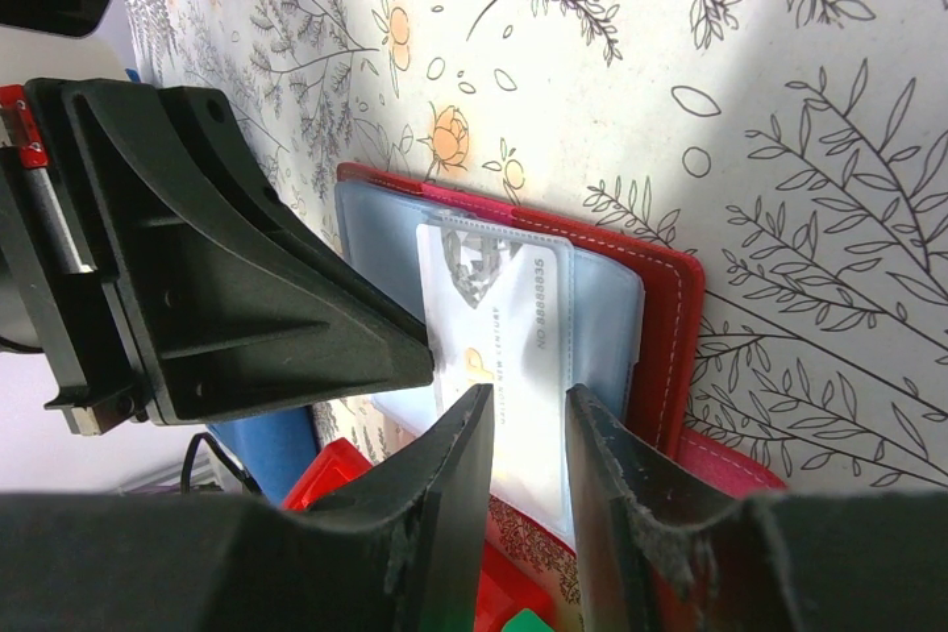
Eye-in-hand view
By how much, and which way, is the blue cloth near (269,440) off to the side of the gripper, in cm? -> I'd say 15.9 cm left.
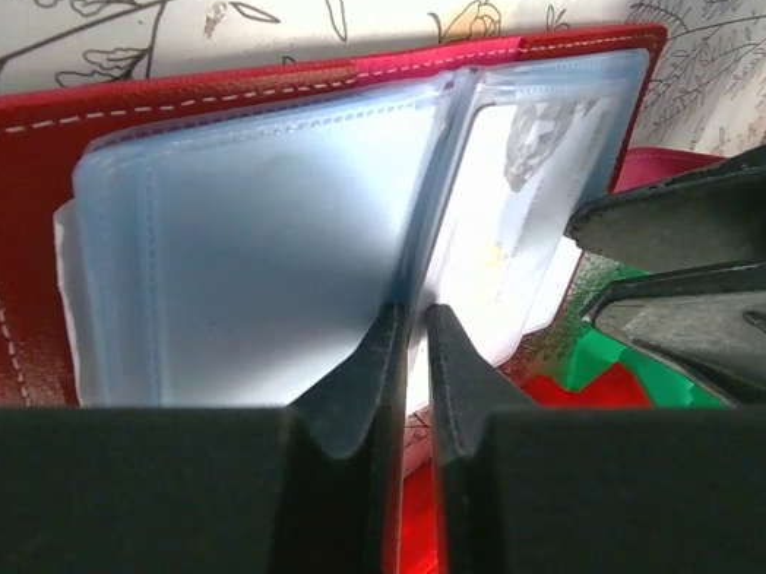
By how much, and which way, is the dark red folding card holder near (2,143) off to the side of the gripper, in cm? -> I'd say 4.9 cm left.
